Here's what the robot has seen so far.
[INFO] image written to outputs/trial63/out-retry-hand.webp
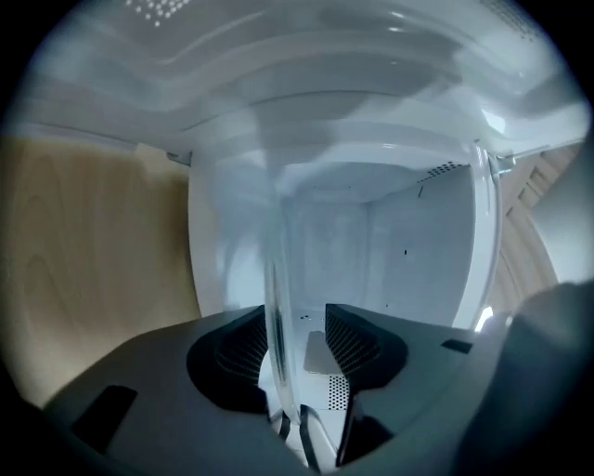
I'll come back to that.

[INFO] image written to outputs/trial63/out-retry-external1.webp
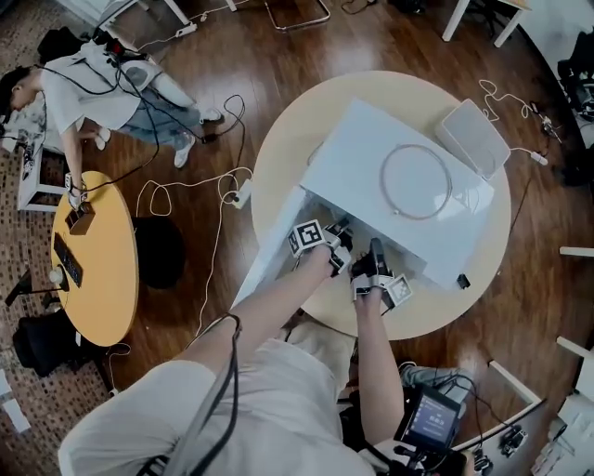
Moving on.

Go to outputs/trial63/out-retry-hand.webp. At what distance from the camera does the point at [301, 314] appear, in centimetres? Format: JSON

{"answer_cm": 31.4}

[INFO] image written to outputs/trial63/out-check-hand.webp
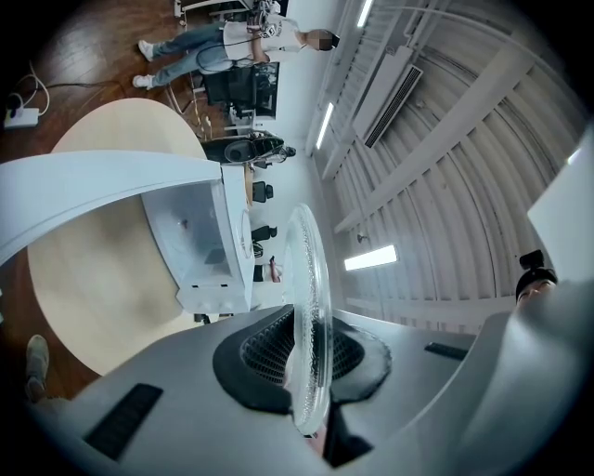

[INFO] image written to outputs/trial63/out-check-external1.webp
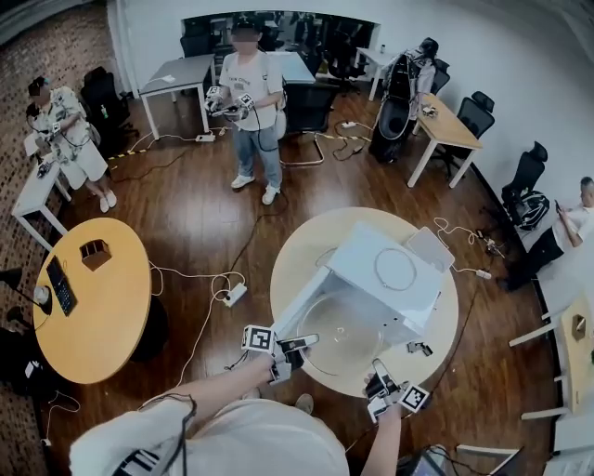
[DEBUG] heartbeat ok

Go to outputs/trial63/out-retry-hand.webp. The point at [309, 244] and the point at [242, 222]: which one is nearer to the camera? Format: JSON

{"answer": "point at [242, 222]"}

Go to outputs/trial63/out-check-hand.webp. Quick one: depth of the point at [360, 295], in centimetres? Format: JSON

{"answer_cm": 304.1}

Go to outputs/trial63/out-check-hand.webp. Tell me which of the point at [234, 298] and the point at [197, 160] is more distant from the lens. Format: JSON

{"answer": "point at [234, 298]"}

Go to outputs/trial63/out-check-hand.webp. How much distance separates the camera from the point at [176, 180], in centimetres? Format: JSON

{"answer_cm": 11.9}

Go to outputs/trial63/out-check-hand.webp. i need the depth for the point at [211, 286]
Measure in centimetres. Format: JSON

{"answer_cm": 40.2}

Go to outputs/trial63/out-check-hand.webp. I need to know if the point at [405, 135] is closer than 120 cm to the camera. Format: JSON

{"answer": false}

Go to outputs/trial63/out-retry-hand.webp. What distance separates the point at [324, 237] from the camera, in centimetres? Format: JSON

{"answer_cm": 31.0}

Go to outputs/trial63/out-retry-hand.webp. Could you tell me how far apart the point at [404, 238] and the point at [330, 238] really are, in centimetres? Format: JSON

{"answer_cm": 15.4}

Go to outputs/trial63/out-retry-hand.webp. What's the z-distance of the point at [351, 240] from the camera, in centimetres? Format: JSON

{"answer_cm": 30.5}

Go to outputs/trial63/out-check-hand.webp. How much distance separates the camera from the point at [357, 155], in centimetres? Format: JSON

{"answer_cm": 273.6}

